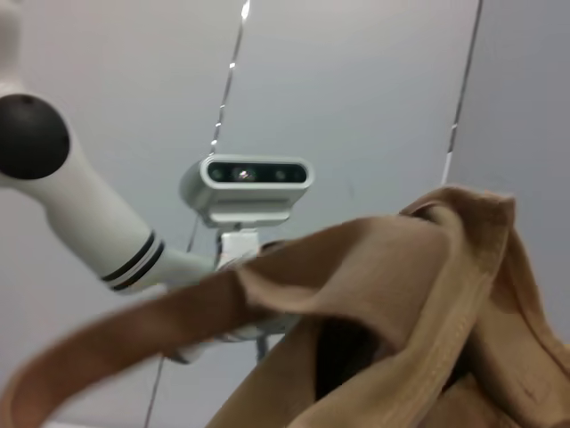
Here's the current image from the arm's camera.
(1) For my depth test, please say which of the spot at pixel (461, 17) and the spot at pixel (45, 15) is the farther object.
Solution: spot at pixel (461, 17)
(2) For my depth test, please say which of the spot at pixel (4, 329) and the spot at pixel (494, 119) is the farther object.
Solution: spot at pixel (494, 119)
(3) Give me the depth of the spot at pixel (288, 226). Report lengths in cm.
Solution: 84.7
(4) For this image, determine the depth of the spot at pixel (101, 173). Report lengths in cm.
Solution: 76.6
(5) is the spot at pixel (212, 149) closer than 45 centimetres to the camera
Write 1 for yes and 0 for no.
Solution: 0
(6) What's the straight distance from the spot at pixel (45, 15) over to the spot at pixel (461, 17) in cm?
Solution: 66.0
